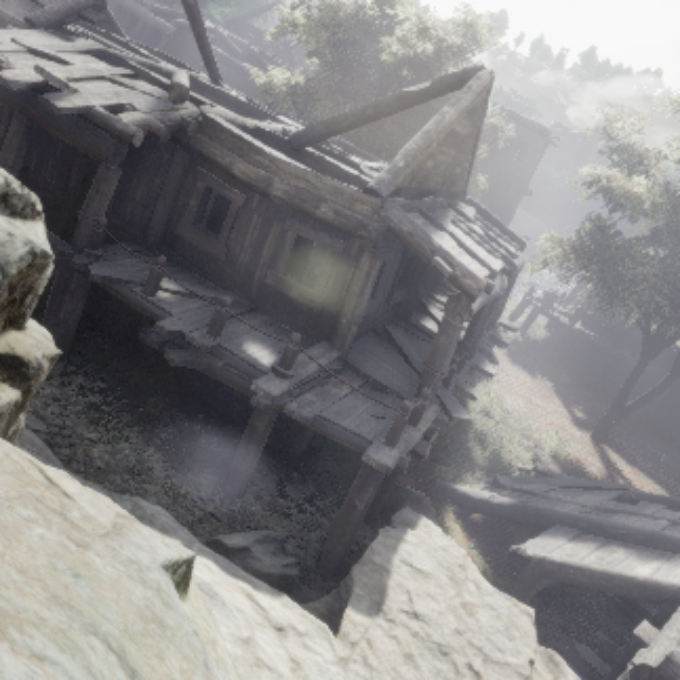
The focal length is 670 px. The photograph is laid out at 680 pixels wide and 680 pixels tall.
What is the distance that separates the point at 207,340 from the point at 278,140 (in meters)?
6.46

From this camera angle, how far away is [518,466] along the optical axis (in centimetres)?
2076

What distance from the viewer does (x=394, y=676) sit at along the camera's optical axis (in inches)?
322

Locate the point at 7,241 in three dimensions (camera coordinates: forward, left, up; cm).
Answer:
(473, 245, 72)

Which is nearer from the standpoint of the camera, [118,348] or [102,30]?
[118,348]

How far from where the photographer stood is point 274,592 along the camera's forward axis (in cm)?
868

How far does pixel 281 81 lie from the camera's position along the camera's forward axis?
111ft

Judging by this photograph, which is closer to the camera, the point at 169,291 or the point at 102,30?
the point at 169,291

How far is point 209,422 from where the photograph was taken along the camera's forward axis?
46.9 feet

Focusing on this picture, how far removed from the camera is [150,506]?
948 cm

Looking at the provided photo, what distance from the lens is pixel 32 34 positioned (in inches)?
571

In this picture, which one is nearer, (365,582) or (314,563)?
(365,582)

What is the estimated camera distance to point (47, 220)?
15.6 meters

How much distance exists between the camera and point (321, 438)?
53.1 ft

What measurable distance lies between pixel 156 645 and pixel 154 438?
420 inches

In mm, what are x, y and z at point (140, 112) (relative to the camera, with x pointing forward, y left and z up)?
(12604, 3848, 4313)

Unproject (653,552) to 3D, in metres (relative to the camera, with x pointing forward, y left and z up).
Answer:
(13.73, -6.05, -4.17)

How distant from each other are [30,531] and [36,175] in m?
14.7

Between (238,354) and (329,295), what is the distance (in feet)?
8.58

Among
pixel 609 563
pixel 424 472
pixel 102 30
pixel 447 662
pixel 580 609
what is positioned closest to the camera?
pixel 447 662

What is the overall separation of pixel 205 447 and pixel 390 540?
4232 millimetres

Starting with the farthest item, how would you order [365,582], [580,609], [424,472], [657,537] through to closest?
[424,472] → [580,609] → [657,537] → [365,582]

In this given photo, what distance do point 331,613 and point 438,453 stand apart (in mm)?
10079
